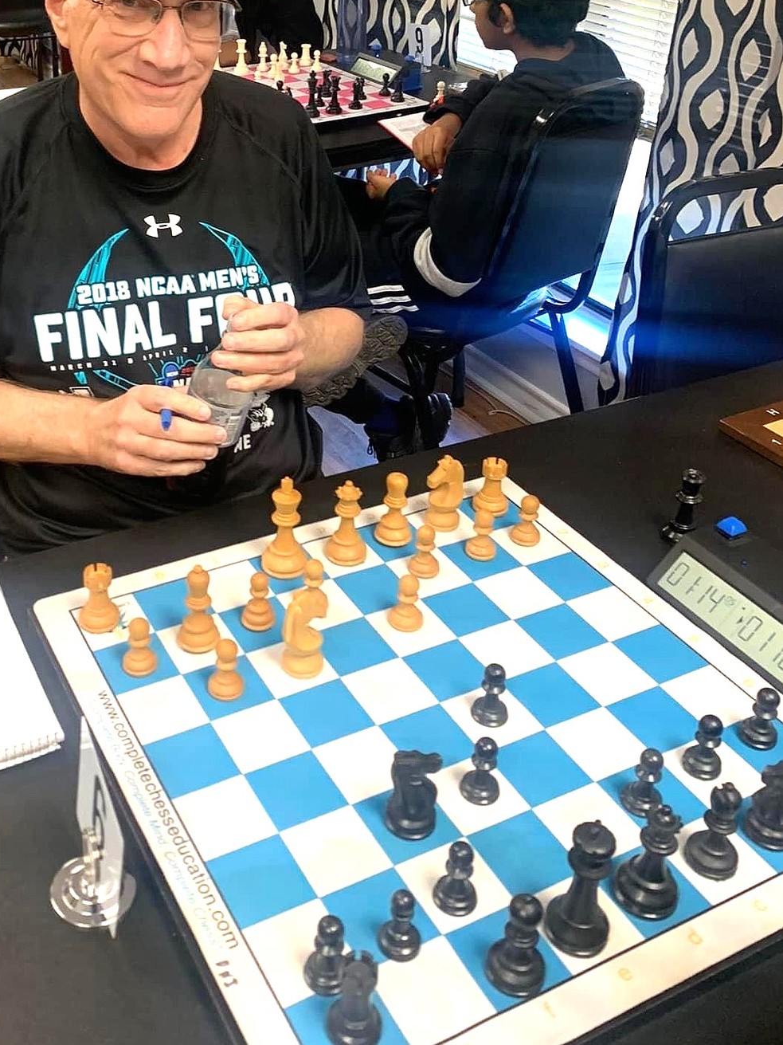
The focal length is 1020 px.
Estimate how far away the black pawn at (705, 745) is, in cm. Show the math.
Endpoints: (708, 714), (704, 781)
Real size: about 5.5 cm
Apparent size = sqrt((708 - 704)^2 + (781 - 714)^2) = 67 px
Depth = focal length * real size / apparent size = 1020 * 5.5 / 67 = 83.7 cm
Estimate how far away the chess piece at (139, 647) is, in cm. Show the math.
Endpoints: (139, 617), (139, 677)
Real size: about 5.4 cm
Apparent size = 677 - 617 = 60 px
Depth = focal length * real size / apparent size = 1020 * 5.4 / 60 = 91.8 cm
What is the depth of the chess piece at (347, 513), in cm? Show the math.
Endpoints: (346, 480), (346, 567)
Real size: about 9.3 cm
Apparent size = 567 - 480 = 87 px
Depth = focal length * real size / apparent size = 1020 * 9.3 / 87 = 109.0 cm
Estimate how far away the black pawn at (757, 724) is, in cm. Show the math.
Endpoints: (765, 687), (761, 751)
Real size: about 5.6 cm
Apparent size = sqrt((765 - 761)^2 + (751 - 687)^2) = 64 px
Depth = focal length * real size / apparent size = 1020 * 5.6 / 64 = 89.2 cm
